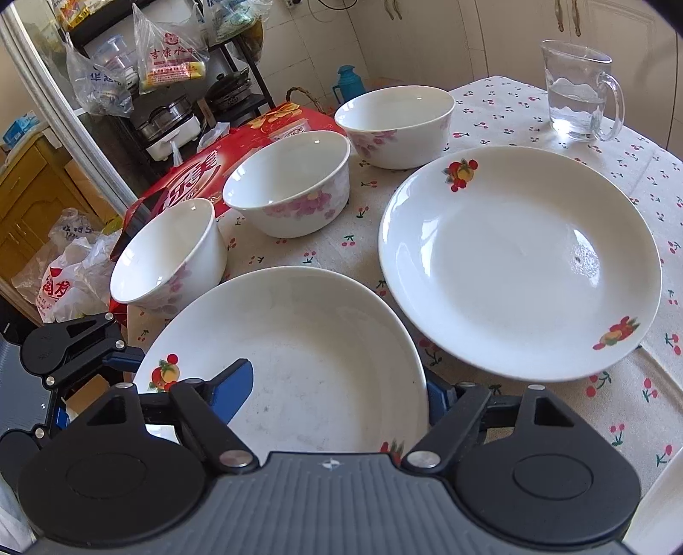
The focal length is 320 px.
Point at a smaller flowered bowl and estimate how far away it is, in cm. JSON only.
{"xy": [311, 191], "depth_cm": 20.3}
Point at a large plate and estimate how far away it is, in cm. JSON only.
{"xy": [529, 270], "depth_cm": 17.1}
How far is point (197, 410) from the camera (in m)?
0.073
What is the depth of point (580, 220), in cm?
16.6
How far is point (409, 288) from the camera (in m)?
0.163
